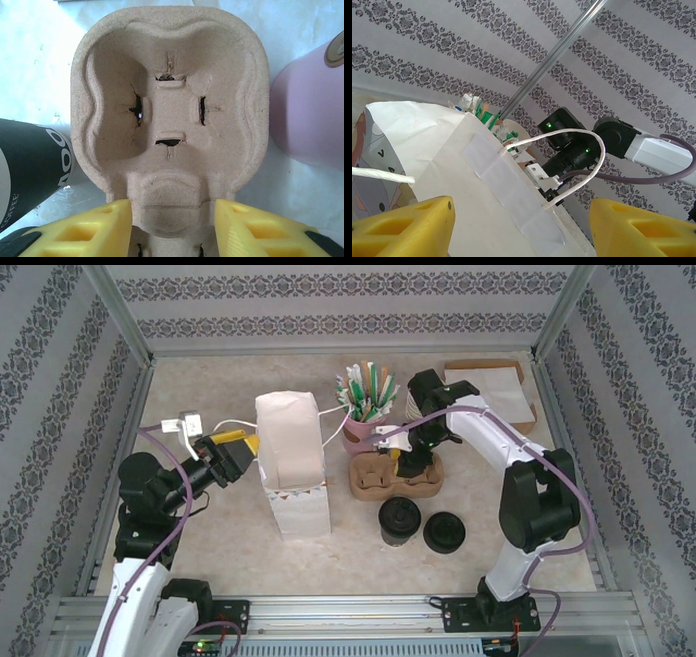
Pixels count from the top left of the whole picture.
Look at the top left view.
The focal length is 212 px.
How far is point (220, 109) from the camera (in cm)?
13.0
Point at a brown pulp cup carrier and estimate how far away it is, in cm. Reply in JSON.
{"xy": [172, 107], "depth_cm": 15.0}
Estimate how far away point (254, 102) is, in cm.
11.0
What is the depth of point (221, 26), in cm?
11.0
